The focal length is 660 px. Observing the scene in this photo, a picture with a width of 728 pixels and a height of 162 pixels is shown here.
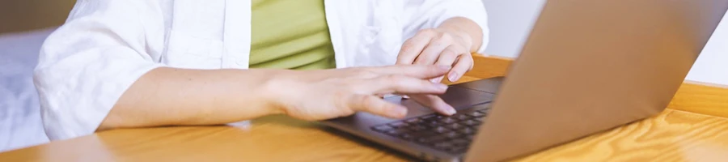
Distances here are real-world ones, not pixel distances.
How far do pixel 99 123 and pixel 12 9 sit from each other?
4.65 feet

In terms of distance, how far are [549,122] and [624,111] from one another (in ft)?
0.43

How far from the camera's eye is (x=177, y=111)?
0.55 metres

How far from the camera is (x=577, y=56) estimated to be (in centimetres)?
39

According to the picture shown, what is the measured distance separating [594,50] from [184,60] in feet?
1.65

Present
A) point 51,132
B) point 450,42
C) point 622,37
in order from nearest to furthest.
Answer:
1. point 622,37
2. point 51,132
3. point 450,42

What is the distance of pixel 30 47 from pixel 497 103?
4.39 ft

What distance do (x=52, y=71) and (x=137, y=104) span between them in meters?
0.09

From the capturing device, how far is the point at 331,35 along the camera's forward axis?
0.91 m

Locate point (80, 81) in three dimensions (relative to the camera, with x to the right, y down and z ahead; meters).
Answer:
(-0.25, 0.00, 0.57)

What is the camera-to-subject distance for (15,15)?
1779mm

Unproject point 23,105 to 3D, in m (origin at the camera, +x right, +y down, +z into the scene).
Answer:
(-0.57, 0.04, 1.10)

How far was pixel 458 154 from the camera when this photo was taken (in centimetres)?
40

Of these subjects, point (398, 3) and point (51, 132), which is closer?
point (51, 132)

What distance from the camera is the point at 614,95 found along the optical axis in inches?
18.7

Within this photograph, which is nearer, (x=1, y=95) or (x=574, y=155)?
(x=574, y=155)

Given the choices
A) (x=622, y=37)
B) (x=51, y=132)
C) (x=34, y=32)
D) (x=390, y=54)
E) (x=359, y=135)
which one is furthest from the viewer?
(x=34, y=32)

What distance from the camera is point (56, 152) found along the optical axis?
48 cm

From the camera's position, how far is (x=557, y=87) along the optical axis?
0.40 meters

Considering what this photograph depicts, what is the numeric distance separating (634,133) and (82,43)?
48 centimetres

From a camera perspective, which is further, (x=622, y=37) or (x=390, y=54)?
(x=390, y=54)

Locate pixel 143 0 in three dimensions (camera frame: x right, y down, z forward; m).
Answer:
(-0.23, -0.08, 0.67)

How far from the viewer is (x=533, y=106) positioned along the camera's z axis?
1.30ft
